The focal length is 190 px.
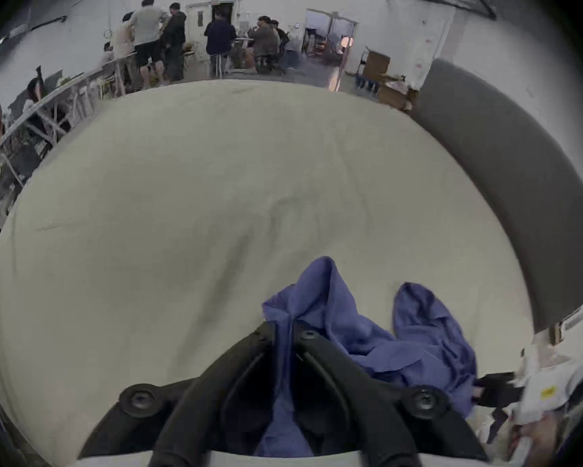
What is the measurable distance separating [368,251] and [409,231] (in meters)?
0.129

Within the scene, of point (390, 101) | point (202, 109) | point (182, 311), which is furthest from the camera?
point (390, 101)

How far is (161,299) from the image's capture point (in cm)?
19.4

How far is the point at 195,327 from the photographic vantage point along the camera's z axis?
0.188 meters

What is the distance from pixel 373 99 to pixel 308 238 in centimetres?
462.9

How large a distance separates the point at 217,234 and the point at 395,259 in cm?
29.0

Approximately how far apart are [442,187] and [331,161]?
1.376 ft

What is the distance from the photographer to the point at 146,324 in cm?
17.2

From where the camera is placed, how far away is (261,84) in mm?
729

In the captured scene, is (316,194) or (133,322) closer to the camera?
(133,322)

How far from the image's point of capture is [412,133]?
0.754 metres

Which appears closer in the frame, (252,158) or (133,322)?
(133,322)

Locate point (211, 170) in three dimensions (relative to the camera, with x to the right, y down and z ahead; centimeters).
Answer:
(-15.0, -11.9, 33.1)

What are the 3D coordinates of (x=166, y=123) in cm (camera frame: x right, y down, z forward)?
(-35.5, -32.2, 42.0)

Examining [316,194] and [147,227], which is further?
[316,194]

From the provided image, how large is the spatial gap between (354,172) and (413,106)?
115.1 centimetres

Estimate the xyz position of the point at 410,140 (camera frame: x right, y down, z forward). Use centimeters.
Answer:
(52.0, -40.1, 67.3)

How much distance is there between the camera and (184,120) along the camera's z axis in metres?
0.437

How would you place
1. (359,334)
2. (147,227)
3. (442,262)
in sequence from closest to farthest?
(359,334), (147,227), (442,262)

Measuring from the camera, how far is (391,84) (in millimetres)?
3022

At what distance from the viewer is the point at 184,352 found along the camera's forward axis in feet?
0.553

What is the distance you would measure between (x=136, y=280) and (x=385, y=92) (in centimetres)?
499.2

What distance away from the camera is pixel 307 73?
3653mm
